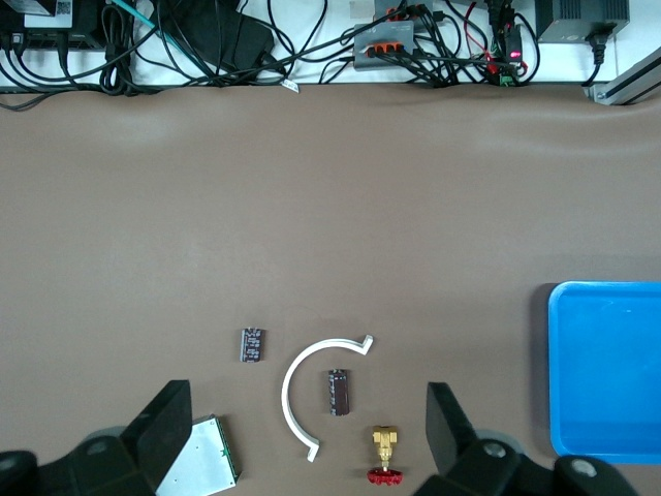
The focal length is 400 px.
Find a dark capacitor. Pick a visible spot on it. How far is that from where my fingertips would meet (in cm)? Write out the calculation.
Where the fingertips would meet: at (308, 403), depth ≈ 16.4 cm
Dark capacitor: at (340, 393), depth ≈ 58.5 cm
Forward = object depth - fingertip depth = 58.5 - 16.4 = 42.1 cm
Right of the fingertips ≈ 2.0 cm
Down from the fingertips ≈ 14.4 cm
Distance = sqrt(forward^2 + right^2 + down^2) = sqrt(42.1^2 + 2.0^2 + 14.4^2) = 44.5 cm
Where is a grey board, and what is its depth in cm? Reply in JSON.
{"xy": [201, 465], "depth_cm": 55.9}
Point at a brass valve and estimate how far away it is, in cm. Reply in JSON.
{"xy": [385, 456], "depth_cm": 57.3}
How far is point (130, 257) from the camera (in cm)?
61.9
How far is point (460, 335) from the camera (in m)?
0.62
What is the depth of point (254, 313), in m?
0.61
